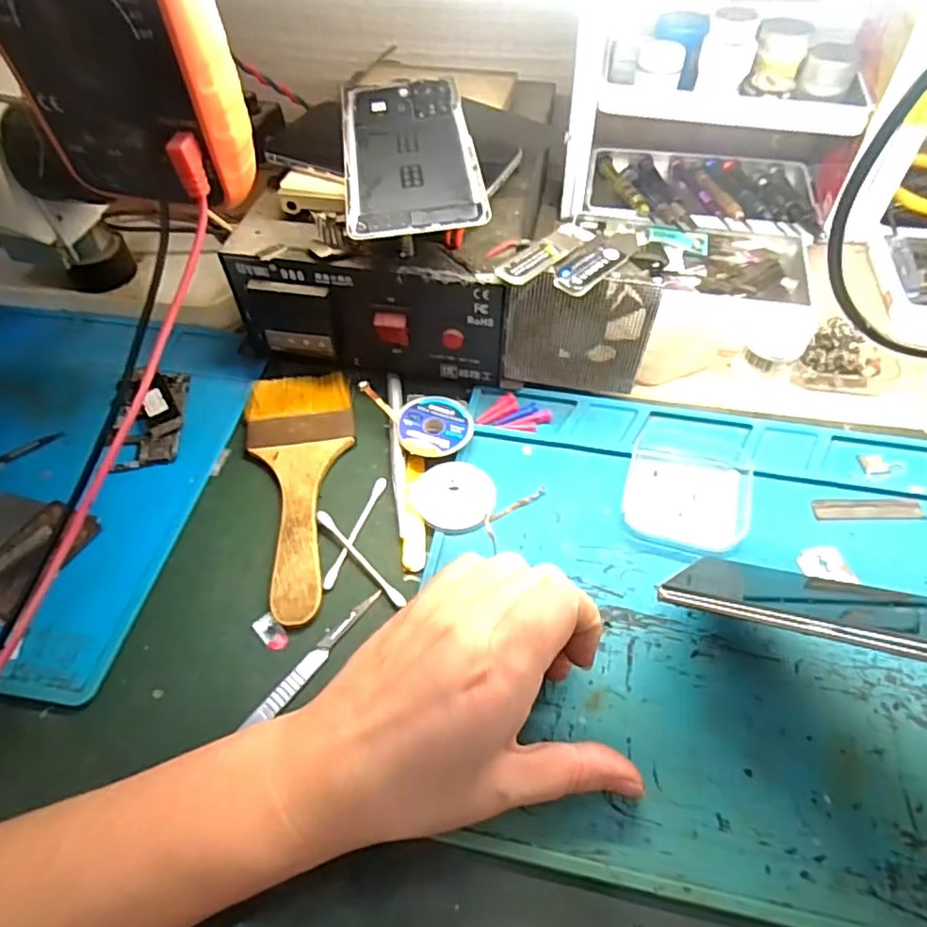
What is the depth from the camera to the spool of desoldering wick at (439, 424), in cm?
36.2
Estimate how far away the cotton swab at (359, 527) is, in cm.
32.9
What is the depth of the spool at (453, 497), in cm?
33.6
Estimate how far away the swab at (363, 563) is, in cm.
31.9
